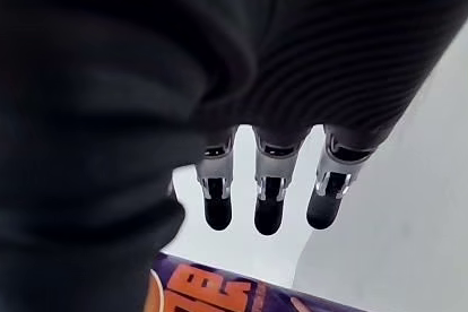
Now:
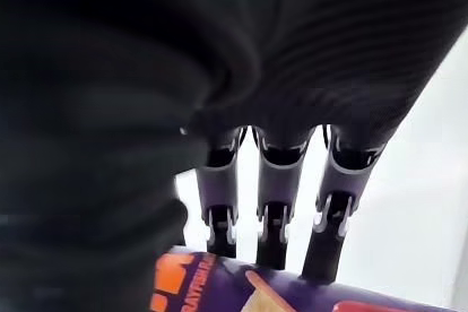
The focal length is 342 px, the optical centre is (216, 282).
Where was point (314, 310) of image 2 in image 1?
moved
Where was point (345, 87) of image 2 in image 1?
on the gripper
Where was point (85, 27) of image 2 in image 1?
on the gripper
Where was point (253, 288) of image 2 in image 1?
moved
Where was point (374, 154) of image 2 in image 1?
on the gripper
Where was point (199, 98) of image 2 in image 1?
on the gripper
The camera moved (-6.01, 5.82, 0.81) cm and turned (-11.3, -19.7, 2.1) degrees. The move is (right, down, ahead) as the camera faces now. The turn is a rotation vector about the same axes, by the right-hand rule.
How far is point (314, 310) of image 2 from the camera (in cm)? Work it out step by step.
Match in image 1: it moved, so can't triangulate
Depth ≈ 9.7 cm
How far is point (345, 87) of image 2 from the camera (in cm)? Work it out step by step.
Match in image 1: it moves with the camera, so can't triangulate
Depth ≈ 6.6 cm
